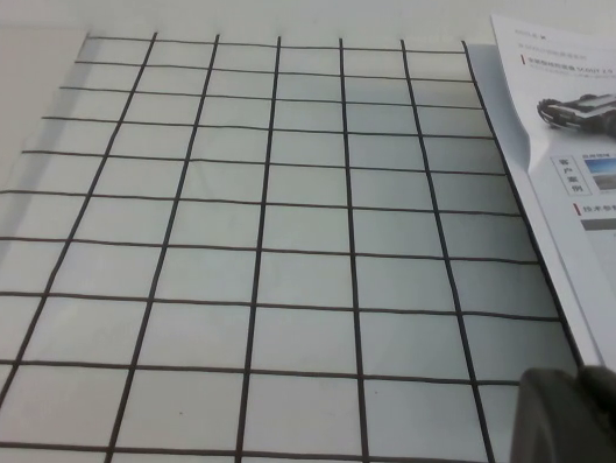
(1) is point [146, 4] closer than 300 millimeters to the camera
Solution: nope
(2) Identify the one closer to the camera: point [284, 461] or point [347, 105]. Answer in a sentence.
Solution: Of point [284, 461] and point [347, 105], the one in front from the camera's view is point [284, 461].
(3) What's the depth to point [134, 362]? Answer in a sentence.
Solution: From the lens, point [134, 362] is about 313 millimeters away.
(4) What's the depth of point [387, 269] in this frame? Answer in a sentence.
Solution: The distance between the lens and point [387, 269] is 366 millimeters.
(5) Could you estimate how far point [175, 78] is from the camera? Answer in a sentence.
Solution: The scene depth at point [175, 78] is 515 millimeters.
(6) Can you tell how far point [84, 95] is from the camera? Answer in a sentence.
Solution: Along the camera's viewing axis, point [84, 95] is 493 millimeters out.
